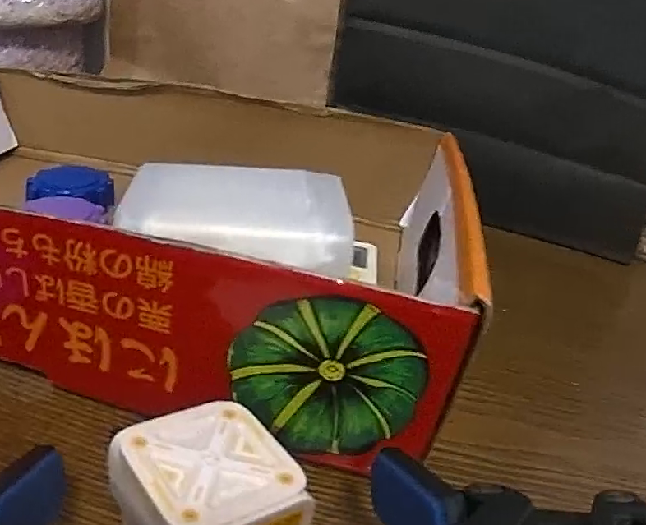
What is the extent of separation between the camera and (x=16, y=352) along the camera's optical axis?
0.647ft

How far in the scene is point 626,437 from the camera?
24.4 cm

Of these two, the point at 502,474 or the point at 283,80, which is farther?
the point at 283,80

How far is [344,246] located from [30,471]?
13.1 cm

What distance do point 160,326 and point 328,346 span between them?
51mm

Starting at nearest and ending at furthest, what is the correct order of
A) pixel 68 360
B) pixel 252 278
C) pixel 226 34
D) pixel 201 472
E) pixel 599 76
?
pixel 201 472
pixel 252 278
pixel 68 360
pixel 599 76
pixel 226 34

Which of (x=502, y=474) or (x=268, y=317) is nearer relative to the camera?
(x=268, y=317)

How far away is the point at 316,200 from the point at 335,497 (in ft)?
0.345

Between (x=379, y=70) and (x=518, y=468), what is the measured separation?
11.70 inches

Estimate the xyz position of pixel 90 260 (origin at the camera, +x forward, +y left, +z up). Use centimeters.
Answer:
(17.3, 6.9, 0.1)

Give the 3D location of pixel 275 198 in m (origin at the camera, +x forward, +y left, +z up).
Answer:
(0.223, 0.017, 0.024)

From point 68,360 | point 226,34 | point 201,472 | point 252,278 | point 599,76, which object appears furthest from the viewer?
point 226,34

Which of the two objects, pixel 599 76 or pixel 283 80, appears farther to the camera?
pixel 283 80

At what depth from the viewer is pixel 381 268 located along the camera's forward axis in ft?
1.126

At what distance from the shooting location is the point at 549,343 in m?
0.304

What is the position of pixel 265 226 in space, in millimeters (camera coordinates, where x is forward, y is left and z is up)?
(209, 19, 12)

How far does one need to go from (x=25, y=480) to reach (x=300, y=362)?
0.092 metres

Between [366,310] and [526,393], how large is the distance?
0.427 ft

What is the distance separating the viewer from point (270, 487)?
0.471 ft

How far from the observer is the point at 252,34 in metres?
0.456

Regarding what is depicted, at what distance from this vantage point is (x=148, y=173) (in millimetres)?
236

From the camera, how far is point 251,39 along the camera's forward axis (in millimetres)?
457

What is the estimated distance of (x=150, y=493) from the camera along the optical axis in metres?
0.133
